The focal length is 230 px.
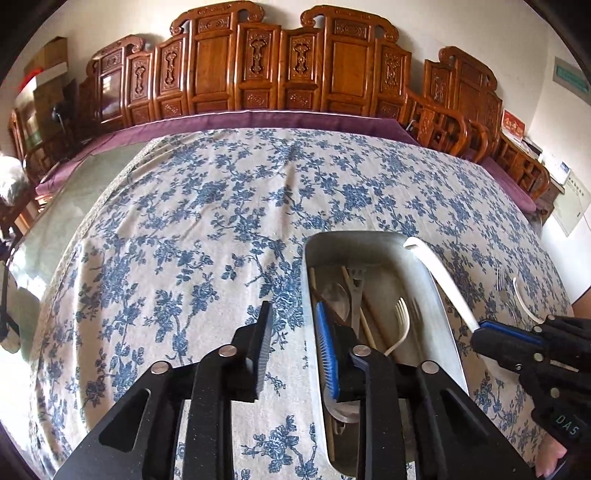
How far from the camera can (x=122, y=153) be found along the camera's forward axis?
1.468 ft

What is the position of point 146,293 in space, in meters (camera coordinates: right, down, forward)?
(-0.170, 0.048, 0.215)

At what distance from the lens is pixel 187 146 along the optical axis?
17.17 inches

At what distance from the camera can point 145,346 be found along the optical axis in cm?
17.8

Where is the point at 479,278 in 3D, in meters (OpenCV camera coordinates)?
(0.277, 0.040, 0.257)

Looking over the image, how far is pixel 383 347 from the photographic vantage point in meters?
0.20

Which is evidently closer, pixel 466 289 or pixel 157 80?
pixel 466 289

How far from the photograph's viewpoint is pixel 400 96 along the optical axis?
923 millimetres

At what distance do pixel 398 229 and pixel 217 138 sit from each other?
437mm

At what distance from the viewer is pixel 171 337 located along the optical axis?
189mm

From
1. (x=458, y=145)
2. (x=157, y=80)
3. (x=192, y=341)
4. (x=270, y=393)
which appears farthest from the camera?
(x=157, y=80)

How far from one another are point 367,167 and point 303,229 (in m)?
0.23

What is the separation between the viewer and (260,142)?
0.46 meters

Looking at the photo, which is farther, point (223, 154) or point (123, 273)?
point (223, 154)

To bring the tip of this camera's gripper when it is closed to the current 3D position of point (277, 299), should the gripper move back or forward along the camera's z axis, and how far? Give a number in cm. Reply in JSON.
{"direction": "forward", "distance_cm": 9.7}

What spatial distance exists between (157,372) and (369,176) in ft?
1.38

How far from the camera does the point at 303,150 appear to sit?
1.435ft

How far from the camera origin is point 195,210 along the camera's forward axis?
0.999ft

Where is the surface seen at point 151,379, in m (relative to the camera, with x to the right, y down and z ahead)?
(-0.049, 0.044, 0.057)

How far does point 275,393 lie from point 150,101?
1452mm

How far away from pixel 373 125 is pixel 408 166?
24.66 inches

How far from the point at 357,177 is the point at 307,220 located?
0.16 m

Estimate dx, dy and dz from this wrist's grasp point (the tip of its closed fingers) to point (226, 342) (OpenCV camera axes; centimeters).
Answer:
(-6.4, 5.0, 6.3)

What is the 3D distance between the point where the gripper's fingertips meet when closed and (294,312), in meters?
0.09

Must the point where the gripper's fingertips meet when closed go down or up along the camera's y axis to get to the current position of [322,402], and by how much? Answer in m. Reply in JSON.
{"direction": "down", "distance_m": 0.063}

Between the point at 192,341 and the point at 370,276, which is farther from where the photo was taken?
the point at 370,276

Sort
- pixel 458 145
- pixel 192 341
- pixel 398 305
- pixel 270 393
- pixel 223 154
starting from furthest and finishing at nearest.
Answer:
pixel 458 145
pixel 223 154
pixel 398 305
pixel 192 341
pixel 270 393
